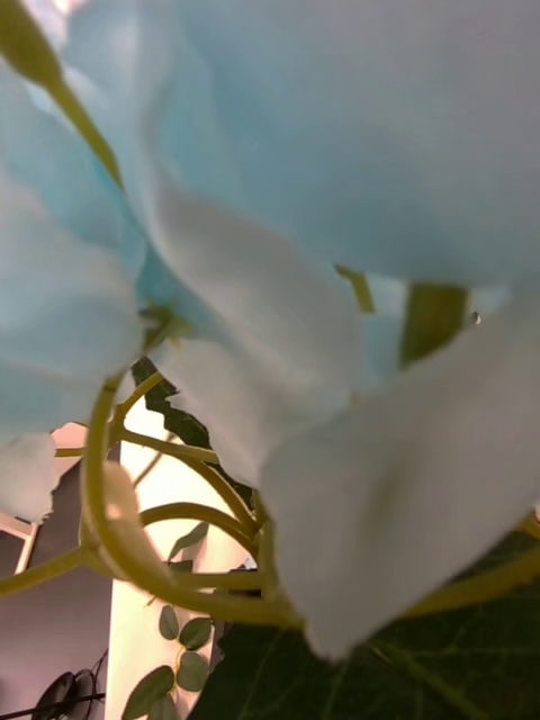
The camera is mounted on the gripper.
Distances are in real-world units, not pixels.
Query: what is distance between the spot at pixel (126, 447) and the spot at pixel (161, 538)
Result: Approximately 29.8 cm.
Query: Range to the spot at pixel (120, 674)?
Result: Approximately 50.6 cm.
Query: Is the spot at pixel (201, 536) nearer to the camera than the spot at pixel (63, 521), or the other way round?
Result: The spot at pixel (201, 536).
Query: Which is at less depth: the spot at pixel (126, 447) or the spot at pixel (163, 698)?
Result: The spot at pixel (163, 698).
